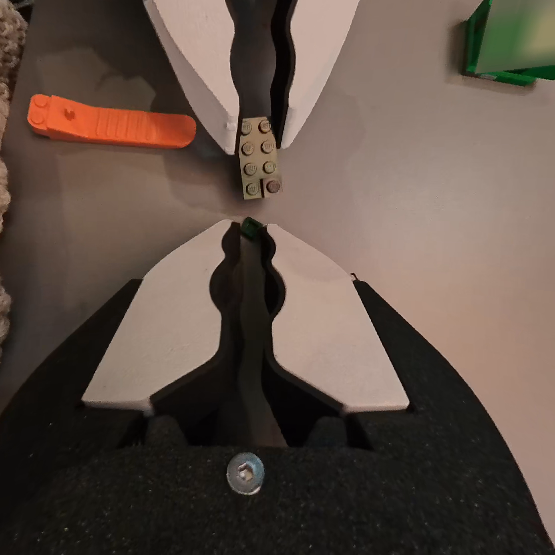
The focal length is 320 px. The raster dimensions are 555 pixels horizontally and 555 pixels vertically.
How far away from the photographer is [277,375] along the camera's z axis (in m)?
0.072

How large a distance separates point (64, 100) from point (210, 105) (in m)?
0.077

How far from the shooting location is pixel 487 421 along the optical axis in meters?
0.067

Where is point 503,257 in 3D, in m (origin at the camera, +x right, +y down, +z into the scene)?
(0.102, -0.011, 0.157)

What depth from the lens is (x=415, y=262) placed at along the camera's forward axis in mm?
152

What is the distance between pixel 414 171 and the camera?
15.5 centimetres

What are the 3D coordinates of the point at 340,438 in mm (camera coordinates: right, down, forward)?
(11, 28, 61)

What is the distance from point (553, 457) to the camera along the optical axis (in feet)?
0.503

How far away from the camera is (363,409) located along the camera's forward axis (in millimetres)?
67

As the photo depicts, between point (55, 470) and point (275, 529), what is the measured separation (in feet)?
0.120

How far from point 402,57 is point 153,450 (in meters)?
0.193

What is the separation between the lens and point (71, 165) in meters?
0.137

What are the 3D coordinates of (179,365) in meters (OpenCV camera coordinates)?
(-0.022, 0.018, 0.070)

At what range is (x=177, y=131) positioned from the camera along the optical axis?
0.138 meters

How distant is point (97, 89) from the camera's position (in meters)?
0.140

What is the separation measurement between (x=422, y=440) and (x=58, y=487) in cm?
6.0
